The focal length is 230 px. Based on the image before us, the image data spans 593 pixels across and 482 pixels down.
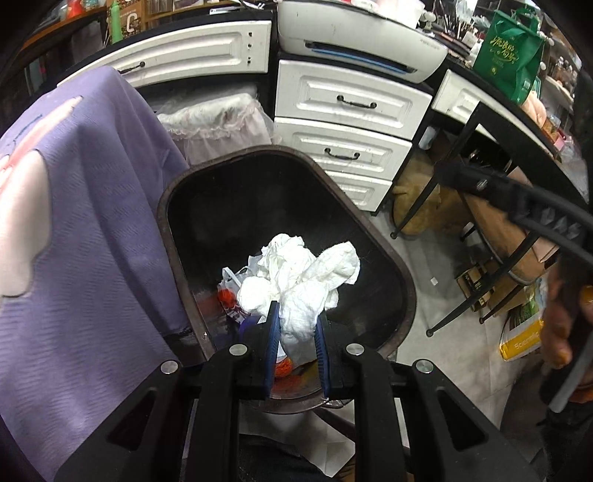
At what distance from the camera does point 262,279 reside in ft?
0.46

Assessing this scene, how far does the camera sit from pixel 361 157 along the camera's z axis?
2.189ft

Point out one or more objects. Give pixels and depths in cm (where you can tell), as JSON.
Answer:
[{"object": "purple flowered cloth", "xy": [93, 223]}, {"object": "dark oval trash bin", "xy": [389, 256], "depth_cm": 22.7}]

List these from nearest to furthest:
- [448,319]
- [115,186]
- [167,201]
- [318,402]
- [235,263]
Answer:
[115,186] < [318,402] < [167,201] < [235,263] < [448,319]

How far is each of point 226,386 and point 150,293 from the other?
4.96 inches

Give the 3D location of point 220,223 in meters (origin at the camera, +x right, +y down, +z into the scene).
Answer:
(-0.122, -0.041, 0.349)

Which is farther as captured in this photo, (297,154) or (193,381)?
(297,154)

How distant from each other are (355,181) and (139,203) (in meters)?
0.73

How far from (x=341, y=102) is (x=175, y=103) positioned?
1.728 ft

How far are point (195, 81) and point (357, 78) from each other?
482 mm

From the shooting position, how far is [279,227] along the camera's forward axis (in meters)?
0.42

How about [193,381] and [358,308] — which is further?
[358,308]

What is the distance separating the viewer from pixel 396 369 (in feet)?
0.23

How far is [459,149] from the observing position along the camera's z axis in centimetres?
49.7

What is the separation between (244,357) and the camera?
0.07m

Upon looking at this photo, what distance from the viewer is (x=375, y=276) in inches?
10.26

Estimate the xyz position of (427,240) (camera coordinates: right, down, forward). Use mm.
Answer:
(618, -41, 953)

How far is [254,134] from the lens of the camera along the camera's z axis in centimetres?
56.4
